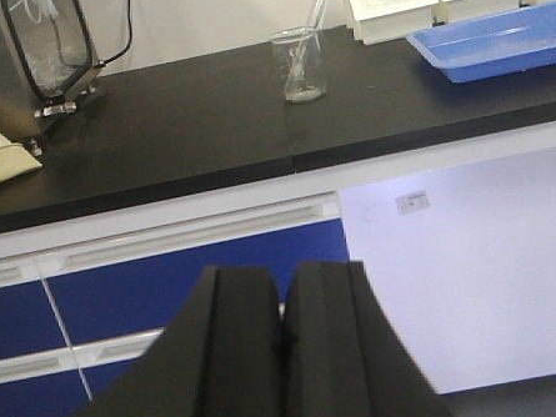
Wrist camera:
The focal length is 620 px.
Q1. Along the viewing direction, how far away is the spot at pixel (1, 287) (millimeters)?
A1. 822mm

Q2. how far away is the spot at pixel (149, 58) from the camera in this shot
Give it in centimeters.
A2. 143.5cm

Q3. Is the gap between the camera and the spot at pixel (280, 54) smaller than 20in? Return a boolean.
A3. false

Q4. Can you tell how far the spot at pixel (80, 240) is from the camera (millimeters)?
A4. 789mm

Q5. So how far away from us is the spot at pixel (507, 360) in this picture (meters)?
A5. 1.295m

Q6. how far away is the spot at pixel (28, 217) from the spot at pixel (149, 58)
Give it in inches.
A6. 29.8in

